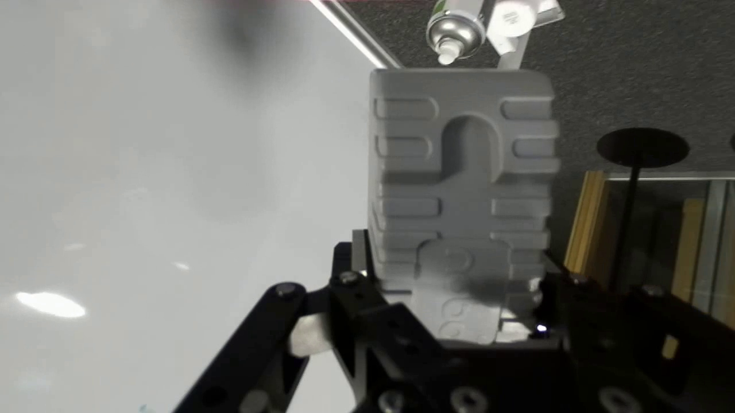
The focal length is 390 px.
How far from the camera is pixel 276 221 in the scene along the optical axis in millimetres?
377

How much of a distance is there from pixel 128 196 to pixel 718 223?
2.72 metres

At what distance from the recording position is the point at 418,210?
123 millimetres

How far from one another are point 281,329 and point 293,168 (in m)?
0.29

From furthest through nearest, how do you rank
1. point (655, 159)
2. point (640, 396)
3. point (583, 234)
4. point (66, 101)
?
1. point (583, 234)
2. point (655, 159)
3. point (66, 101)
4. point (640, 396)

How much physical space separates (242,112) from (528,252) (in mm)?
283

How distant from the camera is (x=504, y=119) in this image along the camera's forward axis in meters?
0.12

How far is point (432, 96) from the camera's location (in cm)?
11.8

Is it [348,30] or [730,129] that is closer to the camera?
[348,30]

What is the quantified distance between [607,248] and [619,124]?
0.86 m

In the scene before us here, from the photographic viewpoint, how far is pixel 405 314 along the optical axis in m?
0.10

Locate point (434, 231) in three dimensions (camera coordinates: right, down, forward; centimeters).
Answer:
(2.3, 0.8, 12.5)

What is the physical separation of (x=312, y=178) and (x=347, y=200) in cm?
4.9

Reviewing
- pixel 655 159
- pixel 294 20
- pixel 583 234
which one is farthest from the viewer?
pixel 583 234

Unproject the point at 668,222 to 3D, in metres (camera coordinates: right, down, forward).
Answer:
(1.770, 0.094, 2.272)

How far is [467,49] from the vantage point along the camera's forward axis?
0.45m

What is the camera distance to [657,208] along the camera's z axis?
232.8cm

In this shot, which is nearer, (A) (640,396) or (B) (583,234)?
(A) (640,396)

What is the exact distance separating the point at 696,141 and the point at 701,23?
0.77 meters

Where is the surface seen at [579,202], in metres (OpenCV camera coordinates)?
(1.299, -0.019, 2.342)

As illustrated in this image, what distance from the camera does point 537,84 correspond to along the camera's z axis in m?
0.12

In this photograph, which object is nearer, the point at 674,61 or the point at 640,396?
the point at 640,396

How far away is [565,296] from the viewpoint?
116 millimetres
